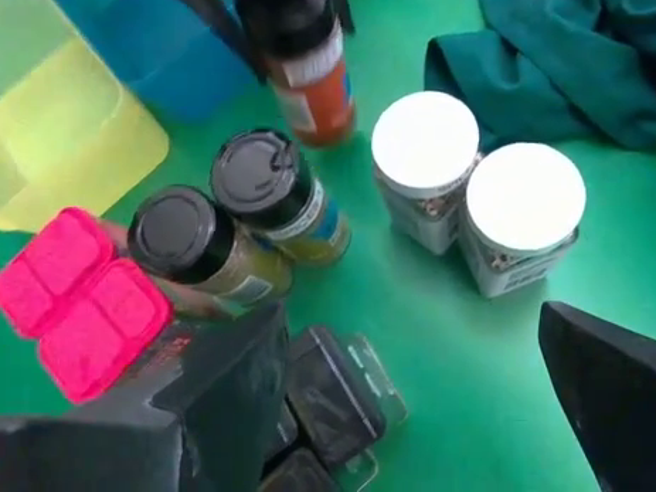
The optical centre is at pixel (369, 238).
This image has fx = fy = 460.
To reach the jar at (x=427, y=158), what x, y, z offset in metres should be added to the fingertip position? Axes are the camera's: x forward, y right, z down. (0.086, 0.013, -0.053)
